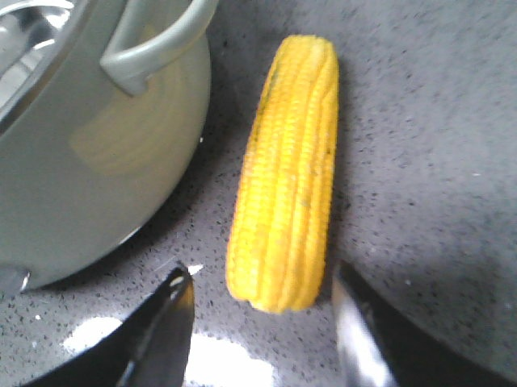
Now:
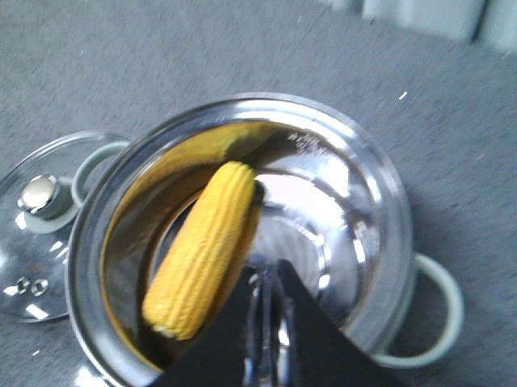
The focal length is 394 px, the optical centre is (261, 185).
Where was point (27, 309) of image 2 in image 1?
out of view
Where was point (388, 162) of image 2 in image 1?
out of view
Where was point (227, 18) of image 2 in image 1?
out of view
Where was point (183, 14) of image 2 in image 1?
out of view
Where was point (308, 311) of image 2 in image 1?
on the gripper
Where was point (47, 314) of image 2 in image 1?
out of view
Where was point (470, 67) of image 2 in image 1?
out of view
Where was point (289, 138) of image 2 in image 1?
out of view
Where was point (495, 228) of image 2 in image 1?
out of view
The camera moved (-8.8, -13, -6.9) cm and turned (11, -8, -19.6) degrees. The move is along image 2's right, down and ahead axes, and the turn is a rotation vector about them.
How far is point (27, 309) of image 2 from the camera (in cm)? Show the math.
Same point in image 1: out of view, so can't triangulate
Depth ≈ 40.9 cm
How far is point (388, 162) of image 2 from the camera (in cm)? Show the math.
Same point in image 1: out of view, so can't triangulate
Depth ≈ 27.7 cm
